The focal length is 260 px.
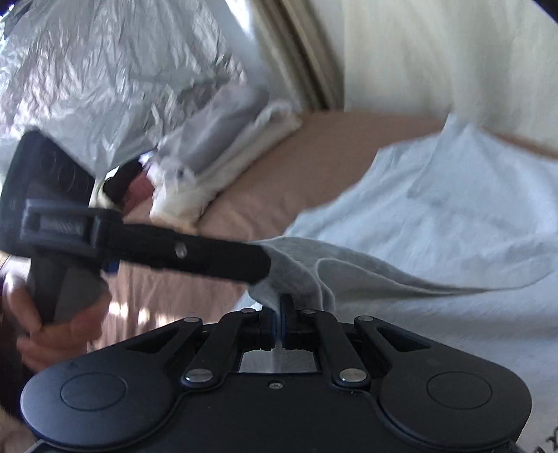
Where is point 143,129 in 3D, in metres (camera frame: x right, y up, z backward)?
(-0.510, 0.426, -0.828)

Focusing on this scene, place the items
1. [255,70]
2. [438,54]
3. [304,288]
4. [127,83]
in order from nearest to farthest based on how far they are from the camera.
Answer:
[304,288] → [438,54] → [127,83] → [255,70]

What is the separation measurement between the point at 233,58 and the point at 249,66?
0.09 m

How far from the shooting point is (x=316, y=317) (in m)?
0.09

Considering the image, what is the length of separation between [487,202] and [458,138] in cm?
11.6

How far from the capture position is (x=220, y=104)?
46.4 centimetres

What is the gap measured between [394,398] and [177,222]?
44.7 centimetres

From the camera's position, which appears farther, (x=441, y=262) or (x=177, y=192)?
(x=177, y=192)

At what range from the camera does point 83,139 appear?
0.73 m

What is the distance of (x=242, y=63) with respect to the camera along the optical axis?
1.01 metres

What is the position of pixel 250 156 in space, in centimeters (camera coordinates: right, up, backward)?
(-5.0, 17.1, -50.2)

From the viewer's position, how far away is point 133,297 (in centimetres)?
36.0

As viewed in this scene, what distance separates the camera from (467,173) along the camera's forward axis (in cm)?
21.6

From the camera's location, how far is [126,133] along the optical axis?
0.79 meters

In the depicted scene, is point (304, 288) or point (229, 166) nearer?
point (304, 288)

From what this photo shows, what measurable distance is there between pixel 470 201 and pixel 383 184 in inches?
4.03

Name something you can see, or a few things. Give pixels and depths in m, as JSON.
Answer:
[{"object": "shirt", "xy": [435, 208], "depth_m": 0.215}, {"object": "silver crinkled bag", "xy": [97, 76], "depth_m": 0.679}]

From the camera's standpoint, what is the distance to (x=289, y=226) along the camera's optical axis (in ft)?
1.07
